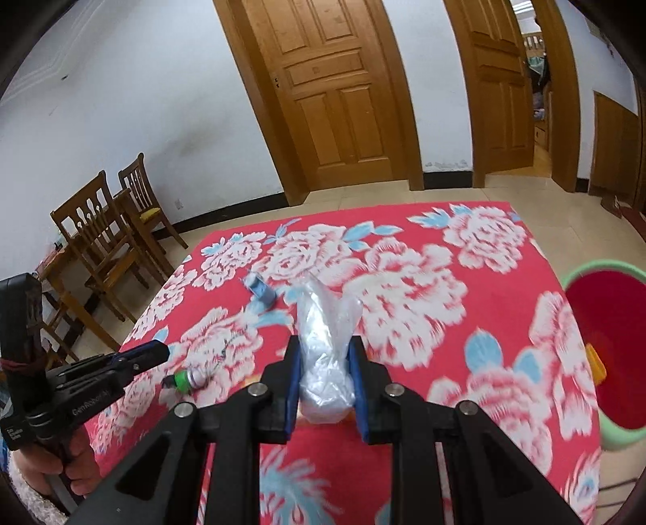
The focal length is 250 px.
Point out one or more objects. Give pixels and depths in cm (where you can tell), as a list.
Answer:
- small green toy (187,380): 19.2 cm
- crumpled clear plastic bag (326,343)

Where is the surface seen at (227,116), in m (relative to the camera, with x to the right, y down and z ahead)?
(-0.662, -1.132, 1.332)

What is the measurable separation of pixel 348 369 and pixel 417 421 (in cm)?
4.1

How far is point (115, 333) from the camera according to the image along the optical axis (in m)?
1.268

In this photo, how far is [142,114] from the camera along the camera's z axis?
4.247 feet

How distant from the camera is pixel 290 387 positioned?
0.081 m

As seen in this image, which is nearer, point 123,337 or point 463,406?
point 463,406

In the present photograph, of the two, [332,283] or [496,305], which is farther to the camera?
[332,283]

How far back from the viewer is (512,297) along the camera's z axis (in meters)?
0.176

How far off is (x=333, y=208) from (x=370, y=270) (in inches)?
55.15

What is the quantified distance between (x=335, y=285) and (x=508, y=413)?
0.641 ft

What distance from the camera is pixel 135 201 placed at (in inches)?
61.11

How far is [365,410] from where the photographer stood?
0.073m

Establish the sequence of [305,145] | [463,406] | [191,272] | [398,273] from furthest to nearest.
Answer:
1. [305,145]
2. [191,272]
3. [398,273]
4. [463,406]

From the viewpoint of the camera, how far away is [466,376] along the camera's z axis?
0.146m

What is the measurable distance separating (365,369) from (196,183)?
2.183 m

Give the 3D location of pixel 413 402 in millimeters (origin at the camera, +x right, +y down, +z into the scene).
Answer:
(29, 40, 71)

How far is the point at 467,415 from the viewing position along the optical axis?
0.201 ft
